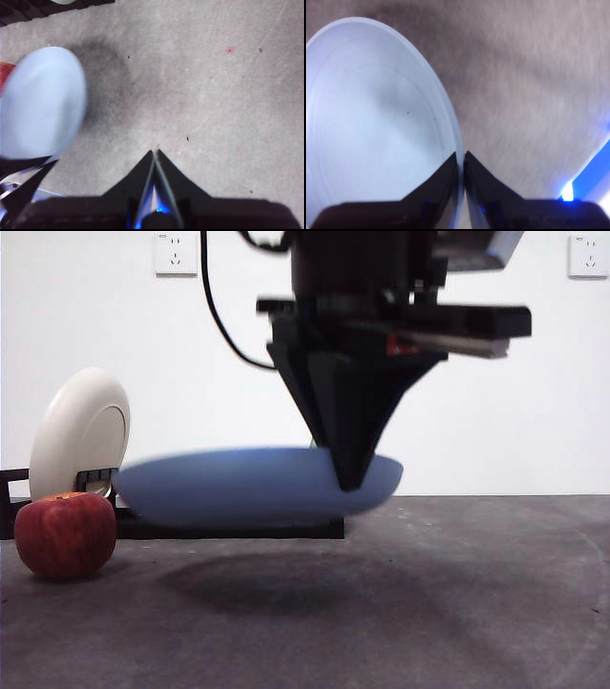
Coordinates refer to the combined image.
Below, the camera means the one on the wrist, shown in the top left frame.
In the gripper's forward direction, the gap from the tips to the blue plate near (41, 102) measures 22 cm.
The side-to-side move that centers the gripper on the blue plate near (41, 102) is 19 cm left.
